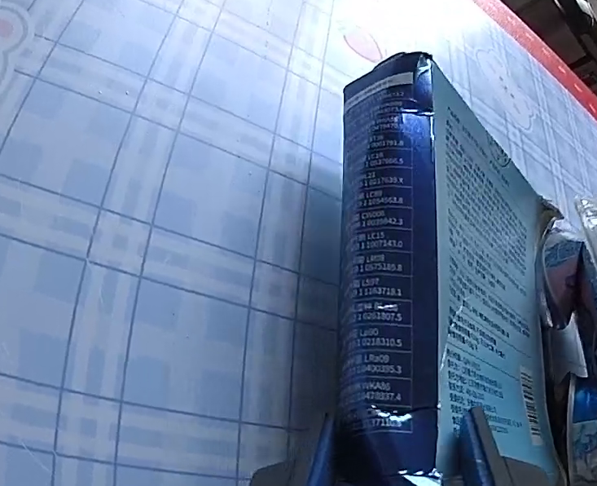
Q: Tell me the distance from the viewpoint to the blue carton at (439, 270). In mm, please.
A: 117
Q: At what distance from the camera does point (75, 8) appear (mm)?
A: 146
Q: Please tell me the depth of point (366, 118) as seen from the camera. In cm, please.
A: 14.2
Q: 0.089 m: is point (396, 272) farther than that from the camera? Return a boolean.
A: true
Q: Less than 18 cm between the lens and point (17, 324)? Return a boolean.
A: true
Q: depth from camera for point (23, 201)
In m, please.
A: 0.119
